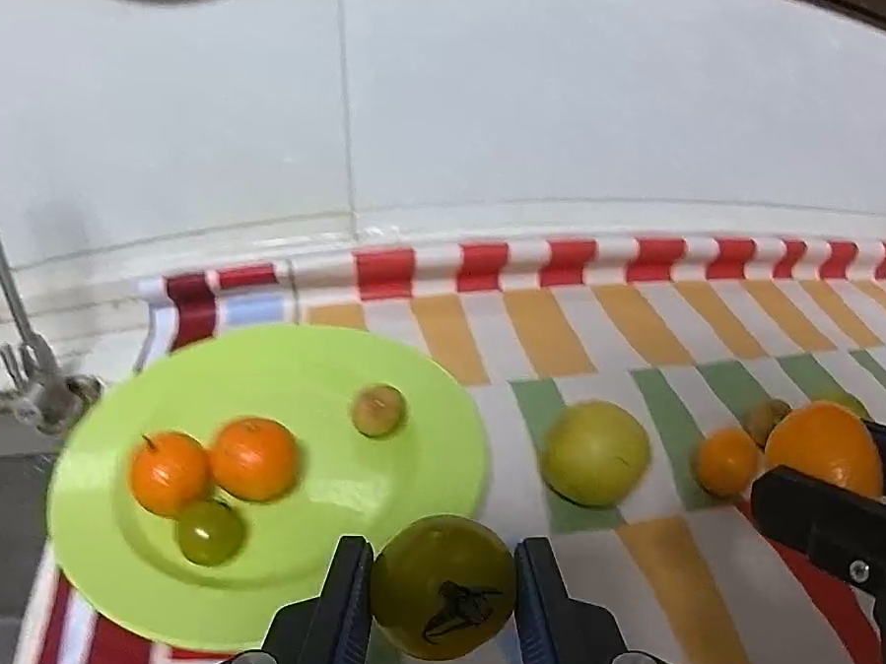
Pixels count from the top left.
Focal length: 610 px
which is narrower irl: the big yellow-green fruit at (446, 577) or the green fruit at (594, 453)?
big yellow-green fruit
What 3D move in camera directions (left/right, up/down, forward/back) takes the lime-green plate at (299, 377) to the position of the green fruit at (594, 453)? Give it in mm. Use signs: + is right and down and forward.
(+149, +37, -87)
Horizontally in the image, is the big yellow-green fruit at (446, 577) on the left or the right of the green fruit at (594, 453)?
left
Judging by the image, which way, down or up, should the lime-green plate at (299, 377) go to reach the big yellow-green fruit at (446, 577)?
down
